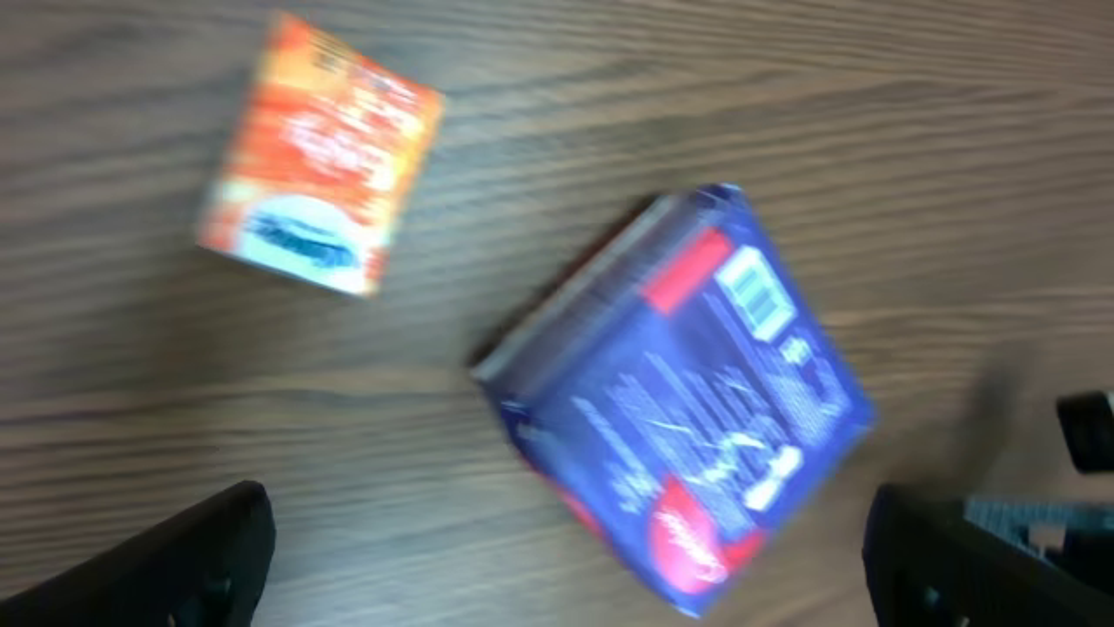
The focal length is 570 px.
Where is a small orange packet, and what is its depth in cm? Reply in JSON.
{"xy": [338, 128], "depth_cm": 17.5}
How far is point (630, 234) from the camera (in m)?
0.227
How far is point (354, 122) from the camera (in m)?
0.176
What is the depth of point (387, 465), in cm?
22.7
